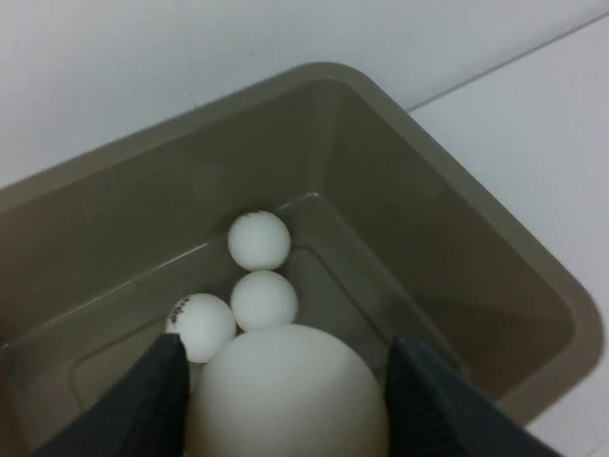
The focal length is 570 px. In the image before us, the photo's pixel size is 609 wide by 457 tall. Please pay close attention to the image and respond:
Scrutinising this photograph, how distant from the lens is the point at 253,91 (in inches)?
13.75

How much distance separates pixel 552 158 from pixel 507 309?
7.66 inches

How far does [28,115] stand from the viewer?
0.914ft

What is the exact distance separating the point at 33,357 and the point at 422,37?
0.342 meters

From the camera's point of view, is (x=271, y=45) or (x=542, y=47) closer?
(x=271, y=45)

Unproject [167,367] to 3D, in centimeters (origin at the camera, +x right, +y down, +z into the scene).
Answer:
(-2.3, 2.4, 9.7)

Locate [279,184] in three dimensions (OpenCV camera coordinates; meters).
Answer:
(-0.018, -0.031, 0.404)

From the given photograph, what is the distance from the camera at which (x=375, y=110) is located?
351mm

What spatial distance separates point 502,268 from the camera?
0.311 m

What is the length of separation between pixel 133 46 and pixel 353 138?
5.92 inches

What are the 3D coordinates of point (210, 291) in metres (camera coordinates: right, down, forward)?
(-0.062, 0.042, 0.377)

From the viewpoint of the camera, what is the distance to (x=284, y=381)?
10.2 centimetres

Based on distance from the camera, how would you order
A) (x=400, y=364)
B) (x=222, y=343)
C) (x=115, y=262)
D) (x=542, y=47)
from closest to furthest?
(x=400, y=364) → (x=222, y=343) → (x=115, y=262) → (x=542, y=47)

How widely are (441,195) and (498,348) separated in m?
0.093

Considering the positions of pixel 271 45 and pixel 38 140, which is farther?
pixel 271 45

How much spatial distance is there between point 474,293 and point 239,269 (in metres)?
0.151

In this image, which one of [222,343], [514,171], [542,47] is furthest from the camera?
[542,47]

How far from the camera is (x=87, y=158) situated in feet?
1.019

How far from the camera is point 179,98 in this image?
328 mm

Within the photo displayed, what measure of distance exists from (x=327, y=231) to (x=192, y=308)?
124mm

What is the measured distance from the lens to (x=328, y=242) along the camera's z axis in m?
0.405

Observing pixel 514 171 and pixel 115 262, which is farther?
pixel 514 171

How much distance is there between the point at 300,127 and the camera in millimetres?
378
